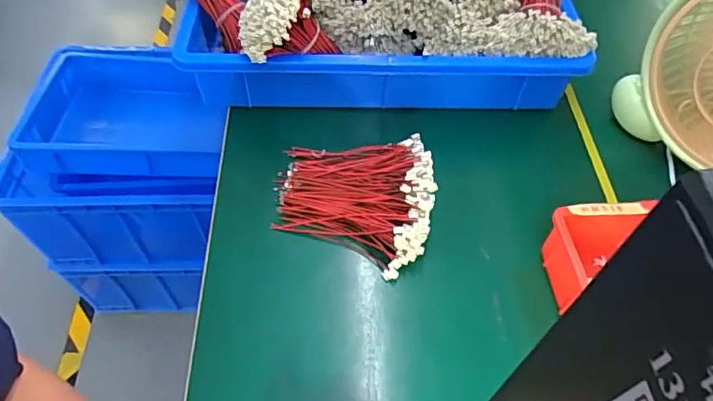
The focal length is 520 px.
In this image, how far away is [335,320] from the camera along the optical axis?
439 millimetres

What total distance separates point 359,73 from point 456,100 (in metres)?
0.12

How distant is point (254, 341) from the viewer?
433 mm

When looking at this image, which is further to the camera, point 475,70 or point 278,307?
point 475,70

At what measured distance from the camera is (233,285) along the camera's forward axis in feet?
1.52

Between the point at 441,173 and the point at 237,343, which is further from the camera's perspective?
the point at 441,173

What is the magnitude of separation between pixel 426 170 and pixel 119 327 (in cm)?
97.7

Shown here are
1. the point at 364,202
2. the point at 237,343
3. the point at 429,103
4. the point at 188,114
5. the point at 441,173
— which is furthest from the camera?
the point at 188,114

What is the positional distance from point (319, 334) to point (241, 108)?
10.78 inches

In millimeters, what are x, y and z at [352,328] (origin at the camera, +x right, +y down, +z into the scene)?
(-3, 107, 435)

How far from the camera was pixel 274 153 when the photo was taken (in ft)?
1.79

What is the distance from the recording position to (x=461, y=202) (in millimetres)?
535

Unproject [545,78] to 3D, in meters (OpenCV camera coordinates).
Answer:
(0.203, -0.131, 0.556)

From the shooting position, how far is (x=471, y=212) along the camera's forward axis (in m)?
0.54

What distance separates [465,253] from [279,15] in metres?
0.28

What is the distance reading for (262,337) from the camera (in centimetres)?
43.5

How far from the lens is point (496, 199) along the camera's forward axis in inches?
22.28

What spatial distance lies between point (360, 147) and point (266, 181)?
0.334ft

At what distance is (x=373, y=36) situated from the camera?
0.57 m

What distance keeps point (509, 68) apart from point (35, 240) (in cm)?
87.7

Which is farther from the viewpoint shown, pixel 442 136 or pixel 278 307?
pixel 442 136

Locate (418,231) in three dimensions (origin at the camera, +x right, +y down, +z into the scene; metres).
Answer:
(0.055, 0.028, 0.461)

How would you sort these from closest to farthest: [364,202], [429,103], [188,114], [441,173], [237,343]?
[237,343] → [364,202] → [441,173] → [429,103] → [188,114]
